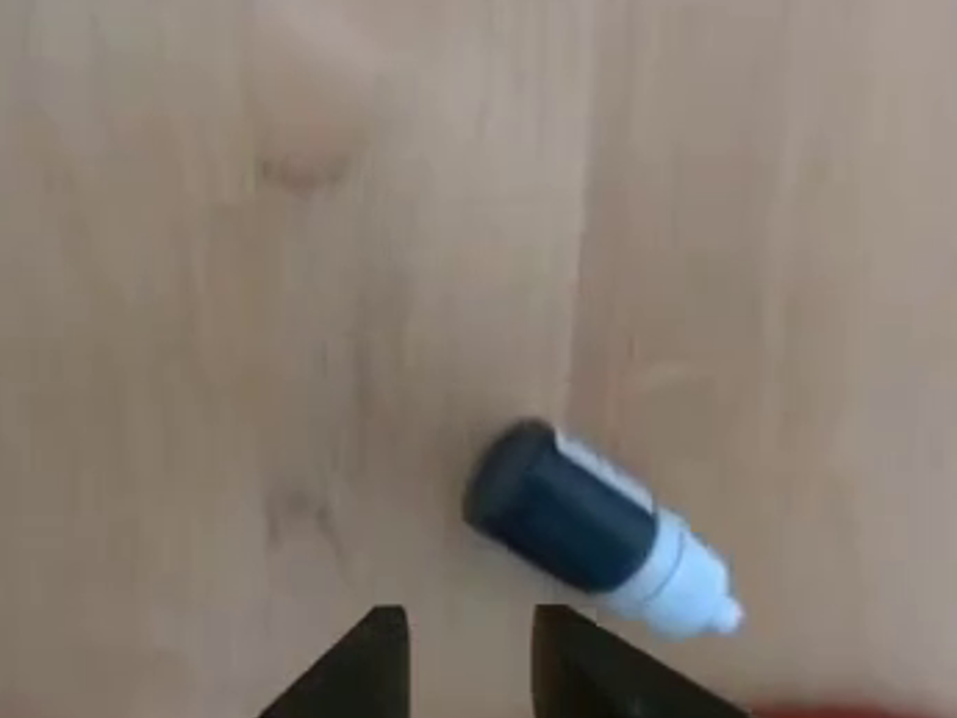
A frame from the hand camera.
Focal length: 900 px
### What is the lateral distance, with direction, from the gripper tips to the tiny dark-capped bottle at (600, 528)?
21 millimeters right

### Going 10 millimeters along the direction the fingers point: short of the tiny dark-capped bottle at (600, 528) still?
yes

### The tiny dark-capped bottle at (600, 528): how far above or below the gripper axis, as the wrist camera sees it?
5 millimeters up

